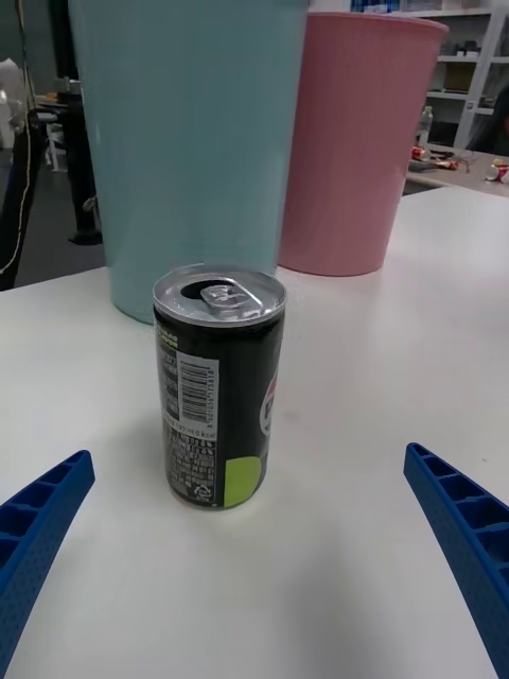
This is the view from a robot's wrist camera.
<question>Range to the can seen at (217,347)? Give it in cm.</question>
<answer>About 14.7 cm.</answer>
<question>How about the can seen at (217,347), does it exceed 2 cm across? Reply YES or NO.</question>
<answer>YES.</answer>
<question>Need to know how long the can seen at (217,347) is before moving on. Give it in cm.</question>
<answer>About 11.1 cm.</answer>
